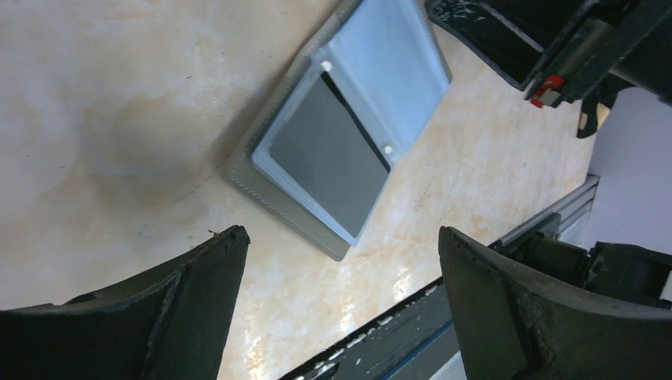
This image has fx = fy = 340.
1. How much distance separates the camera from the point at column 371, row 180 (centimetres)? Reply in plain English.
The camera's distance to the point at column 371, row 180 comes out to 21.2cm.
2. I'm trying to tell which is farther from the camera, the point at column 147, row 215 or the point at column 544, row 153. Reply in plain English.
Out of the point at column 147, row 215 and the point at column 544, row 153, the one further from the camera is the point at column 544, row 153.
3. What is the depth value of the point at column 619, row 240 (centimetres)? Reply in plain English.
In this image, the depth of the point at column 619, row 240 is roughly 65.8cm.
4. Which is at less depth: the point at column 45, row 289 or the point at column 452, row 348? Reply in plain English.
Of the point at column 45, row 289 and the point at column 452, row 348, nearest the camera position is the point at column 45, row 289.
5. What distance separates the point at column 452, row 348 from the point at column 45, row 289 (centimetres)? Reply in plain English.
The direct distance between the point at column 452, row 348 and the point at column 45, row 289 works out to 38.0cm.
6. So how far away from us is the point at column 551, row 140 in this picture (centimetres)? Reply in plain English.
Looking through the camera, the point at column 551, row 140 is about 44.1cm away.
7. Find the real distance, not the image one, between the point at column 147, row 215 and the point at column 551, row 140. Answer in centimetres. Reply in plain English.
In the real scene, the point at column 147, row 215 and the point at column 551, row 140 are separated by 46.9cm, point to point.
